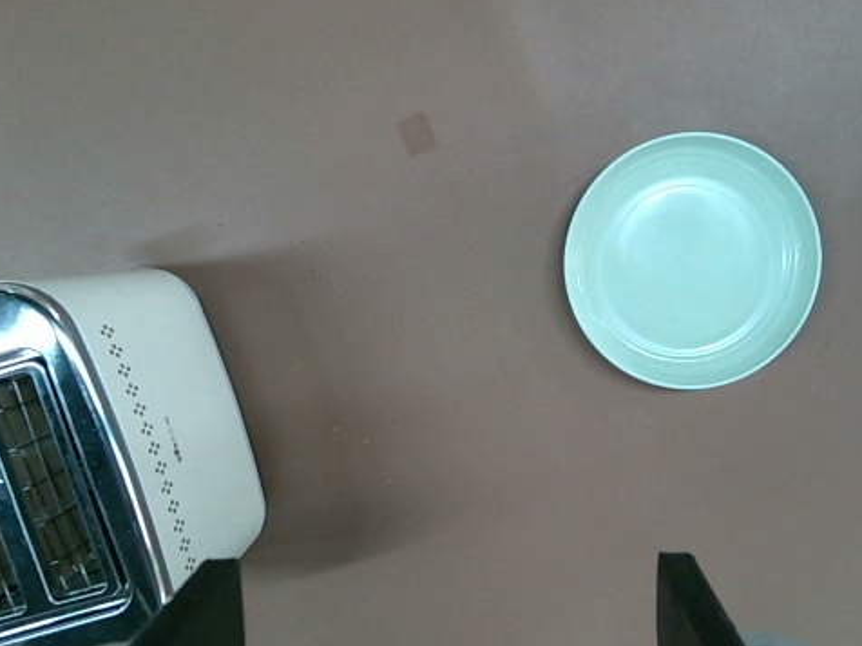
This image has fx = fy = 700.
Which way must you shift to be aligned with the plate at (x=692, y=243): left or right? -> Right.
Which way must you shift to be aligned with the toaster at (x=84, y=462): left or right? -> Left.
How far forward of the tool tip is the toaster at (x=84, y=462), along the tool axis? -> 0.239 metres.
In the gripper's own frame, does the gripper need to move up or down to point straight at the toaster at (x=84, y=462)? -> Down.
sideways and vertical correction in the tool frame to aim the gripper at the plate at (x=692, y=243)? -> 0.163 metres right, 0.077 metres up.
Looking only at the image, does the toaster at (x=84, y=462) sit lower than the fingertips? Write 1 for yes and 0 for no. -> 0.
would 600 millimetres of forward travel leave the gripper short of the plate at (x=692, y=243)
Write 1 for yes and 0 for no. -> 0
